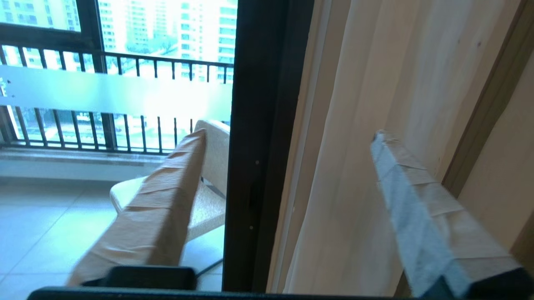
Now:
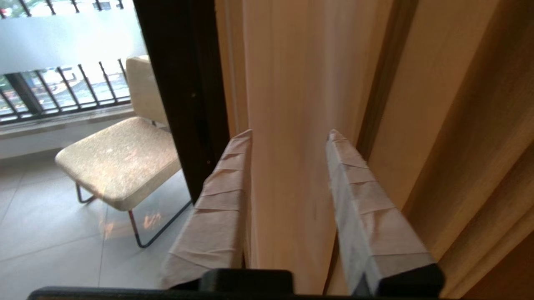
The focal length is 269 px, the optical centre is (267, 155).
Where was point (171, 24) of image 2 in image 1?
[256, 101]
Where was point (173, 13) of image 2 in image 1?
[260, 93]
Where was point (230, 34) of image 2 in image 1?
[303, 118]
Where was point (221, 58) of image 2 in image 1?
[290, 135]
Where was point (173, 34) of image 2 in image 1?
[255, 109]
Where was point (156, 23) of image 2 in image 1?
[244, 98]
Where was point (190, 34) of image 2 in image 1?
[269, 112]
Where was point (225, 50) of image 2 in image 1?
[295, 130]
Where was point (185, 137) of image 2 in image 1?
[237, 197]
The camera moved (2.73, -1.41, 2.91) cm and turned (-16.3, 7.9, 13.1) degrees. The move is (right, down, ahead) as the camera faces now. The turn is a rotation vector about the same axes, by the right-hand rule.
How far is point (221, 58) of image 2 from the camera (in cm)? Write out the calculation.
Match in image 1: (290, 135)
Lens distortion: small
With the camera's turn undone = (290, 135) rotated by (16.3, -7.9, -13.1) degrees = (239, 54)
Disparity in x = 239 - 221 = 18 px
Pixels from centre = 239 - 267 = -28 px
Depth = (focal length * move right - pixels from centre * move ahead) / disparity = (269 * 2.73 - (-28) * 2.91) / 18 = (734.37 - (-81.48)) / 18 = 815.85 / 18 = 45.3 cm
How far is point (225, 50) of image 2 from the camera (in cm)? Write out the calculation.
Match in image 1: (295, 130)
Lens distortion: small
With the camera's turn undone = (295, 130) rotated by (16.3, -7.9, -13.1) degrees = (243, 47)
Disparity in x = 243 - 225 = 18 px
Pixels from centre = 243 - 267 = -24 px
Depth = (focal length * move right - pixels from centre * move ahead) / disparity = (269 * 2.73 - (-24) * 2.91) / 18 = (734.37 - (-69.84)) / 18 = 804.21 / 18 = 44.7 cm
